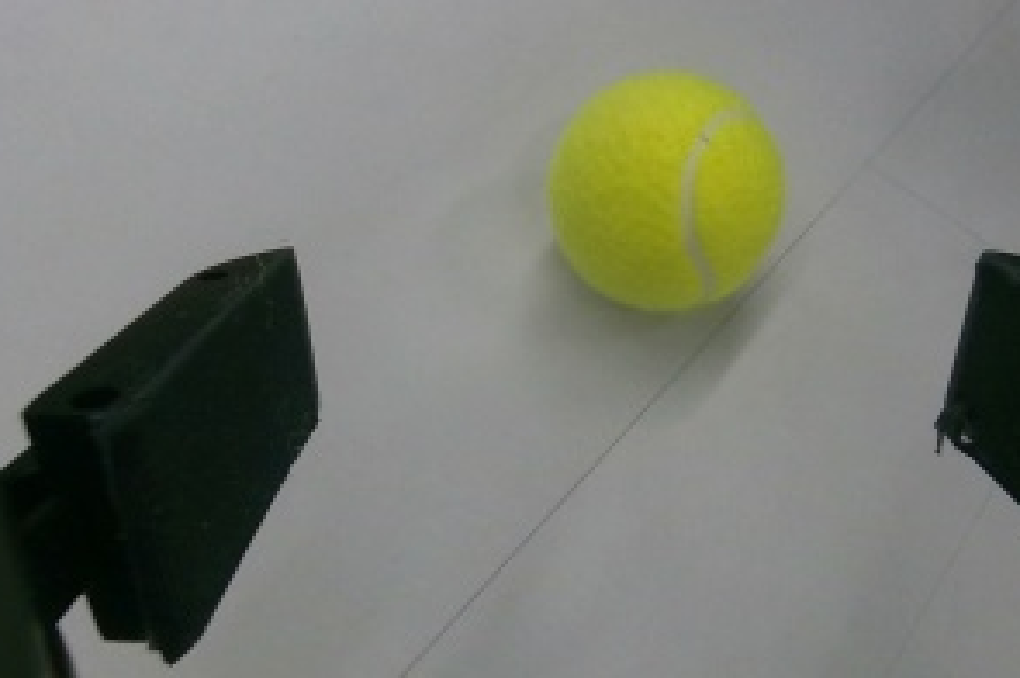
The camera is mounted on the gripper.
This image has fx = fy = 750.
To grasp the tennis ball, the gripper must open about 6.2 centimeters.
